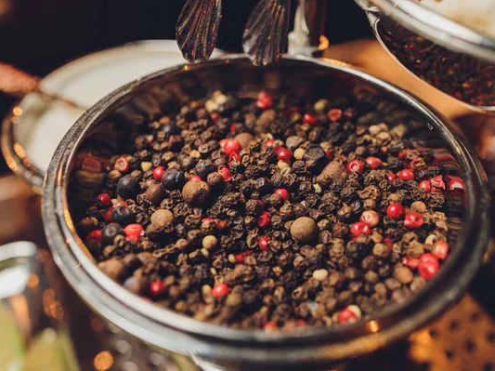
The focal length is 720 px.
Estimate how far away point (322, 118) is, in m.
0.23
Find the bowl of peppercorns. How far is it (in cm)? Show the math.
Location: (266, 212)
Edges: (43, 205), (485, 219)
Span in the image = sqrt((485 - 43)^2 + (219 - 205)^2) = 442 px
Real span: about 12.6 cm
Depth = focal length * real span / span in the image = 720 * 12.6 / 442 = 20.5 cm
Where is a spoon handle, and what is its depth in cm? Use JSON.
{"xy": [15, 83], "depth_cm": 28.0}
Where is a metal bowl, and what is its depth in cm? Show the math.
Location: (236, 339)
Edges: (43, 198), (485, 243)
Span in the image = sqrt((485 - 43)^2 + (243 - 198)^2) = 444 px
Real span: about 11.3 cm
Depth = focal length * real span / span in the image = 720 * 11.3 / 444 = 18.3 cm
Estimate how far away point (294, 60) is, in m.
0.23
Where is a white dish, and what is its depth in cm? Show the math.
Location: (80, 88)
Edges: (4, 153), (173, 40)
Span in the image = sqrt((173 - 4)^2 + (153 - 40)^2) = 203 px
Real span: about 8.2 cm
Depth = focal length * real span / span in the image = 720 * 8.2 / 203 = 29.1 cm
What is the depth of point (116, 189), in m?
0.22
